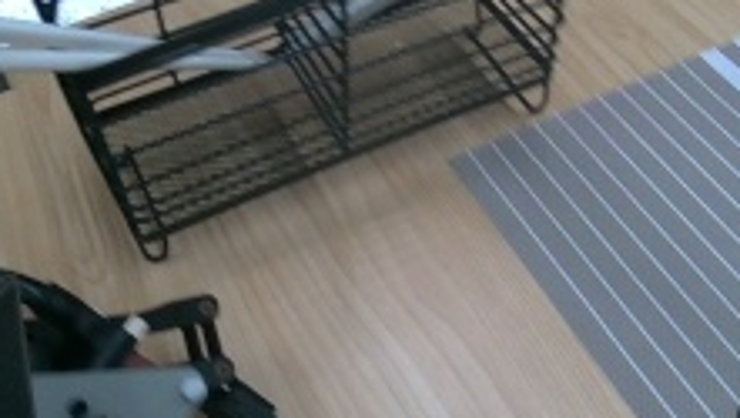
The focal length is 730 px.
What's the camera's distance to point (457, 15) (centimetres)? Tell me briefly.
Looks like 41.7cm.
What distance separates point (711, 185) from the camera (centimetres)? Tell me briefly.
That's 34.5cm.
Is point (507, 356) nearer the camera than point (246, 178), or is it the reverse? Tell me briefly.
Point (507, 356) is closer.
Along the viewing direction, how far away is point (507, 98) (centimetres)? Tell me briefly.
Close to 38.1cm.
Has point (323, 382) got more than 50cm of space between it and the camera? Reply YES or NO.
NO.
